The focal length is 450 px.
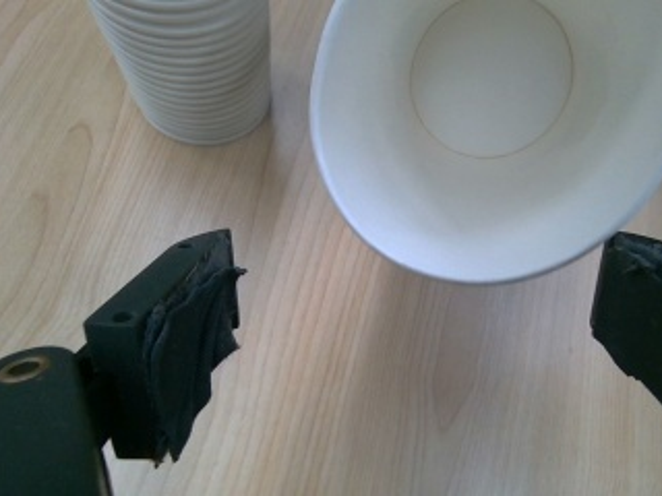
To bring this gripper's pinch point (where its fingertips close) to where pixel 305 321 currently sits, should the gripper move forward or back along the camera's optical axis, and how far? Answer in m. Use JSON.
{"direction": "forward", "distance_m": 0.115}

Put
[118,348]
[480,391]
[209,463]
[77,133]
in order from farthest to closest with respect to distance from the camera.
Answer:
[77,133], [480,391], [209,463], [118,348]

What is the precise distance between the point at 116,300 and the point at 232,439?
0.511 feet

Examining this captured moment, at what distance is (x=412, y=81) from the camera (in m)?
0.13

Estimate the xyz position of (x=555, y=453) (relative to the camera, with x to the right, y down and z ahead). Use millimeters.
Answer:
(114, 105, 218)

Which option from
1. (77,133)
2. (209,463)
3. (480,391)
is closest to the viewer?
(209,463)

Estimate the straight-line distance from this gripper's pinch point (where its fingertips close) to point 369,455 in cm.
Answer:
13.3

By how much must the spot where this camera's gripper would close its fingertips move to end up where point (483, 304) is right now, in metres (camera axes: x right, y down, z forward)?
(0.063, 0.023, 0.126)

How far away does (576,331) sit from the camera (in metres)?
0.24

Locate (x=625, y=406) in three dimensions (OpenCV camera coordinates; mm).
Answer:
(160, 86, 229)

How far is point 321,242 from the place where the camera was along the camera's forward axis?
24.0cm

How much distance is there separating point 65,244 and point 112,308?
18.3cm

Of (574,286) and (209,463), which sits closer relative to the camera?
(209,463)

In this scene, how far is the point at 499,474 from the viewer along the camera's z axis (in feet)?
0.70

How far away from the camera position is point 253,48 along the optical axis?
0.663ft

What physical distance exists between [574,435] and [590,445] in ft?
0.03

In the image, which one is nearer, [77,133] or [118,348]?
[118,348]

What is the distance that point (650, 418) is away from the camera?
8.99 inches

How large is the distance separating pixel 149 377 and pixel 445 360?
0.605ft

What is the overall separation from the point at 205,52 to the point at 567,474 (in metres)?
0.26

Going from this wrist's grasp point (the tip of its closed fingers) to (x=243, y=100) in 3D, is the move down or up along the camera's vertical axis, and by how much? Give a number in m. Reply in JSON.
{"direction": "up", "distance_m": 0.081}

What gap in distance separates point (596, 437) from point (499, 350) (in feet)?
0.22

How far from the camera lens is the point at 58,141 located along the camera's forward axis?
24.3 centimetres

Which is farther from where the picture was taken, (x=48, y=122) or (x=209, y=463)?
(x=48, y=122)

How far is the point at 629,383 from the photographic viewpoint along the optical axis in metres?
0.23

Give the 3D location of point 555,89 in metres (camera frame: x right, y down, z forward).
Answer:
(0.062, -0.044, 0.118)

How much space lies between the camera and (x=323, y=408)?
0.21 m
